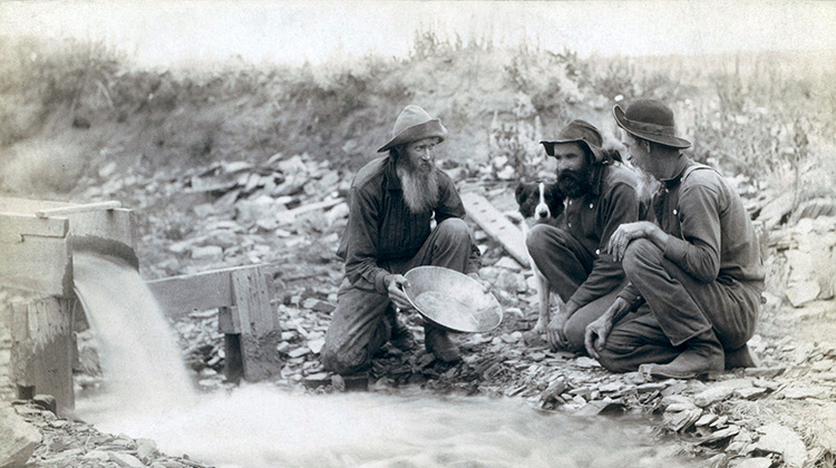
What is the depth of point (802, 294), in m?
5.703
